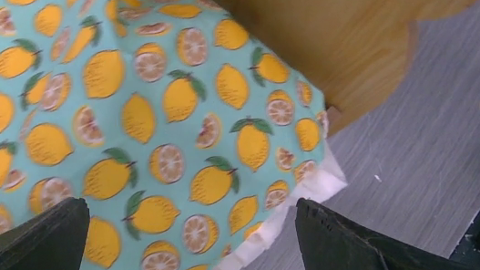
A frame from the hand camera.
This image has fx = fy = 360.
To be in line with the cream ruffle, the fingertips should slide 8.8 cm to the right.
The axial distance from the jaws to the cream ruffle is 5.8 cm.
